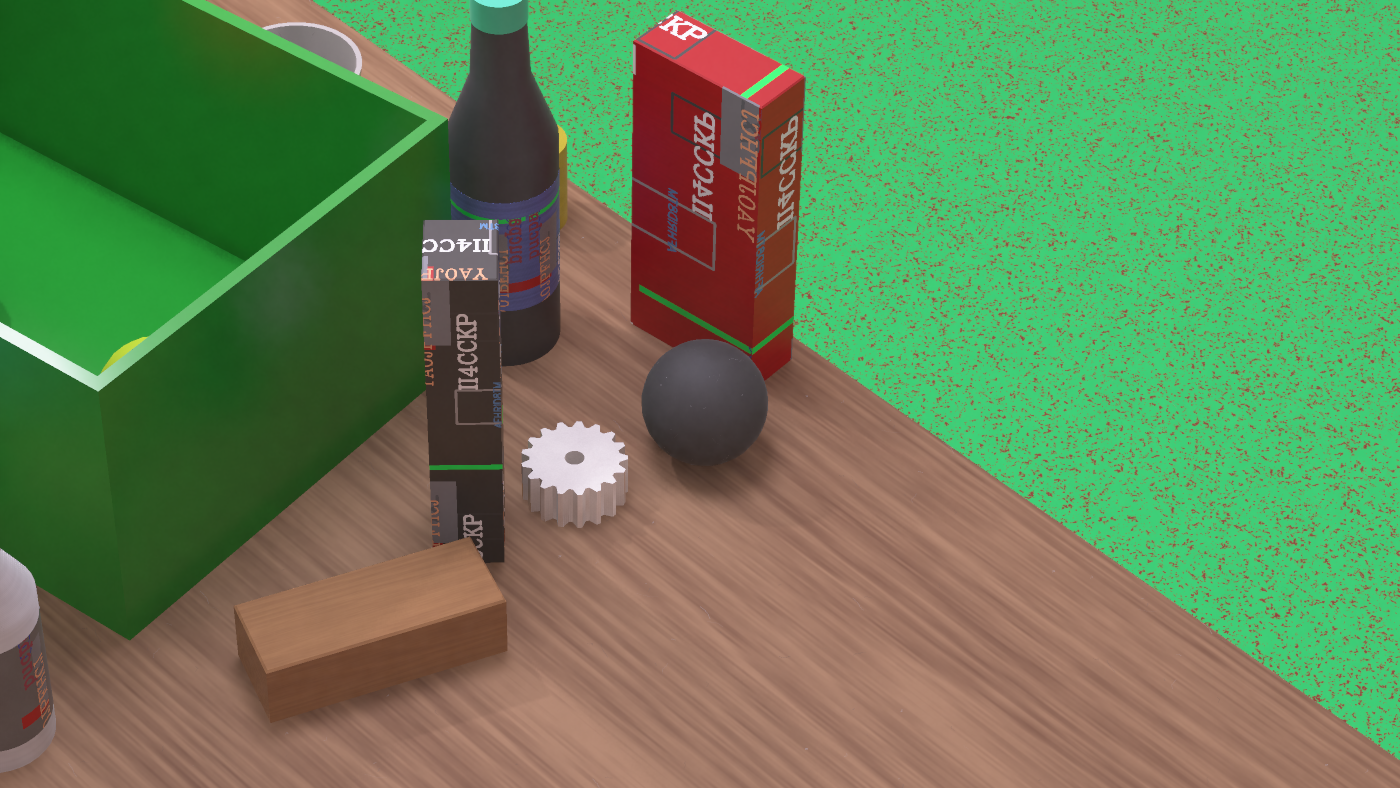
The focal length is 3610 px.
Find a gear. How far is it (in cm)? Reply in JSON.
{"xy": [574, 474], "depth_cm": 187.0}
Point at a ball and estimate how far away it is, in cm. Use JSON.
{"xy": [704, 402], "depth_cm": 186.5}
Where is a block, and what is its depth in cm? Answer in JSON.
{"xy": [370, 629], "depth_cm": 176.7}
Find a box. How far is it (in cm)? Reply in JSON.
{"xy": [464, 383], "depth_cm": 176.9}
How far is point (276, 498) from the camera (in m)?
1.869
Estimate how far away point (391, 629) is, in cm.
176.8
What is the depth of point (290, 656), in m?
1.753
